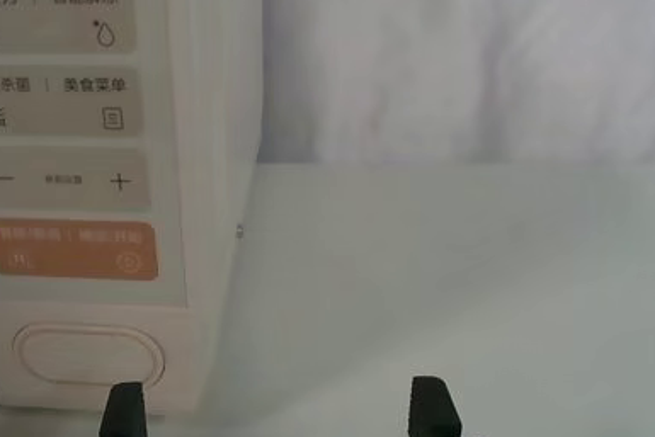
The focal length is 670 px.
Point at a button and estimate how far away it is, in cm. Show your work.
Location: (89, 357)
Edges: (17, 354), (162, 354)
Apparent size = 162 - 17 = 145 px
Physical size: about 5.5 cm
Depth = focal length * physical size / apparent size = 670 * 5.5 / 145 = 25.4 cm
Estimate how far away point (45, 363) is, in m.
0.248
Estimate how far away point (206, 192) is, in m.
0.234
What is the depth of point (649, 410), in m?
0.273
